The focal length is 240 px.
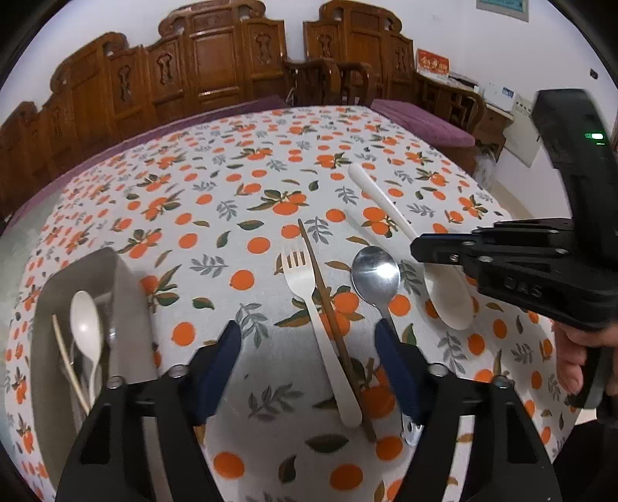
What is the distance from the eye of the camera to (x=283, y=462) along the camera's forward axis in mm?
111

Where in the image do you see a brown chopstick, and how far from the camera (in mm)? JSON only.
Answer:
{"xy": [328, 305], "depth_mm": 184}

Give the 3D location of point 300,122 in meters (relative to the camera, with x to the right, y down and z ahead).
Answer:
(-0.017, -0.297, 0.439)

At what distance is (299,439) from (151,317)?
153 mm

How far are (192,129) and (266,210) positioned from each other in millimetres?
385

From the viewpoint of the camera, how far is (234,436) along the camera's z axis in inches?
4.72

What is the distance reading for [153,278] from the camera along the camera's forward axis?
0.193 meters

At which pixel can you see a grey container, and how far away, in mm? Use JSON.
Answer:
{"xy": [128, 294], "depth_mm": 139}

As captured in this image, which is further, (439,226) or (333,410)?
(439,226)

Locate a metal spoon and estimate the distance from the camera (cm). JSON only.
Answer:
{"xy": [377, 270], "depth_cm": 18.4}

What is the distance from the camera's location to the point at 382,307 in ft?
0.604

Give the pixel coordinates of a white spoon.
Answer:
(87, 324)

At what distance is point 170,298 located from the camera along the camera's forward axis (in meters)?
0.182

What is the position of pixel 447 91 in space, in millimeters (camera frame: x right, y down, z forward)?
(742, -915, 856)

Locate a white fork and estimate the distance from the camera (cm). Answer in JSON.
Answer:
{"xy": [309, 286], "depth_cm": 19.4}

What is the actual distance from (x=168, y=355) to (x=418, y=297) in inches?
8.30

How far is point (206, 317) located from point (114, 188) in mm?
342

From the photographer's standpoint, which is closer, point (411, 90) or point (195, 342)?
point (195, 342)

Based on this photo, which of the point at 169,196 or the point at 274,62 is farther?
the point at 274,62

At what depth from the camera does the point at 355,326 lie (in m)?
0.174

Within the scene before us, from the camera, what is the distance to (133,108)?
0.721m

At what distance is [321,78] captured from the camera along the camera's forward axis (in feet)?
1.936
